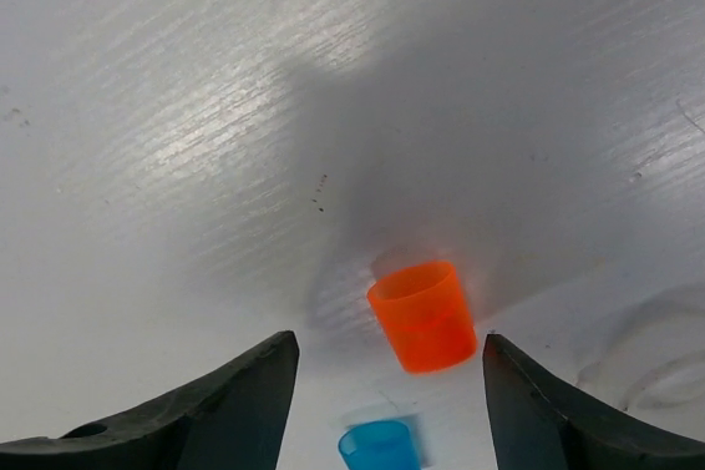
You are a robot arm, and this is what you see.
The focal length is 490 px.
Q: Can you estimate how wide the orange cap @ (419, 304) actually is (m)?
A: 0.025 m or so.
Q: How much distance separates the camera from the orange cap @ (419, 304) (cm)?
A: I'd estimate 13.8 cm.
